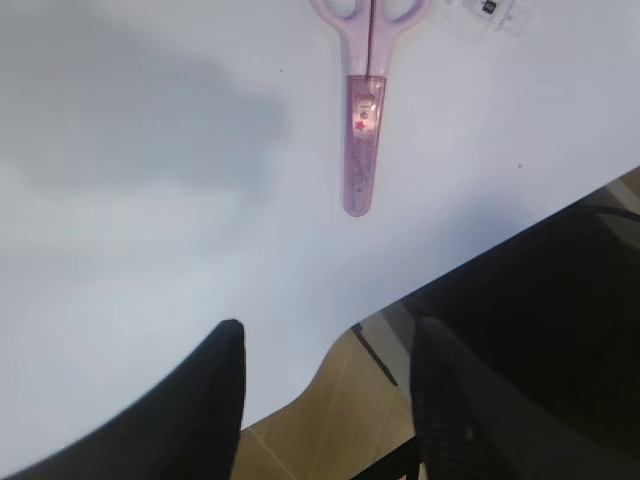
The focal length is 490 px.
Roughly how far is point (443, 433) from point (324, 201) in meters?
0.17

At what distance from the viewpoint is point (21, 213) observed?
0.24 meters

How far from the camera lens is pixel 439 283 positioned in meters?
0.28

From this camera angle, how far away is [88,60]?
0.22 m

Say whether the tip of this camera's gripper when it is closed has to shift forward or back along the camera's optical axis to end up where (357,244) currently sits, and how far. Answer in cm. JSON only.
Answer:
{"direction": "forward", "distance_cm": 14.0}

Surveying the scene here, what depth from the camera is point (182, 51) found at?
8.79 inches

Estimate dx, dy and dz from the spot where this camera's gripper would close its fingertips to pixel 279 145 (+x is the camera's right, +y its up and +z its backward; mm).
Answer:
(-22, 70, -119)

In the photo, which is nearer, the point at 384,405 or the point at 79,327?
the point at 79,327

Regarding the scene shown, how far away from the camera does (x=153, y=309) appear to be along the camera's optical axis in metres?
0.27

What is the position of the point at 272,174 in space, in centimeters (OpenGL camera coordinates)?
(-2.4, 2.4, -24.4)

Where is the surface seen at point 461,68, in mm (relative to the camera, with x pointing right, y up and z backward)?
(66, 73, -233)

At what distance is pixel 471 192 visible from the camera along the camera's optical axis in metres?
0.25

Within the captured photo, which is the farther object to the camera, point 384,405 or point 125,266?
point 384,405

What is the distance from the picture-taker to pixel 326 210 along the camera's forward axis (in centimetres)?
25.3

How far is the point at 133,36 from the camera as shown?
0.722 ft

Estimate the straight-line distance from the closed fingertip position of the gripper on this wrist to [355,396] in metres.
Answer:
1.14

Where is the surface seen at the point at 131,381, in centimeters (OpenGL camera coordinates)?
(-10.7, -8.9, -28.1)

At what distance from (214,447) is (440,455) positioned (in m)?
0.04

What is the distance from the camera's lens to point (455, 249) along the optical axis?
0.27 m

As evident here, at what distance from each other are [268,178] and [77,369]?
6.04 inches

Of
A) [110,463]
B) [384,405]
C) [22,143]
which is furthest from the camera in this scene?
[384,405]

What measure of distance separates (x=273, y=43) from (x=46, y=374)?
0.22 meters

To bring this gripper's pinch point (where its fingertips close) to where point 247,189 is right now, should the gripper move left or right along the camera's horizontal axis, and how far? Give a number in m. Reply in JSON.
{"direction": "left", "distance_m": 0.039}

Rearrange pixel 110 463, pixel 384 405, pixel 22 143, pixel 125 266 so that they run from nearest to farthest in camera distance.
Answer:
pixel 110 463, pixel 22 143, pixel 125 266, pixel 384 405

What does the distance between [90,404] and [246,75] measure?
0.676 ft

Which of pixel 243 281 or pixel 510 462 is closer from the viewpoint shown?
pixel 510 462
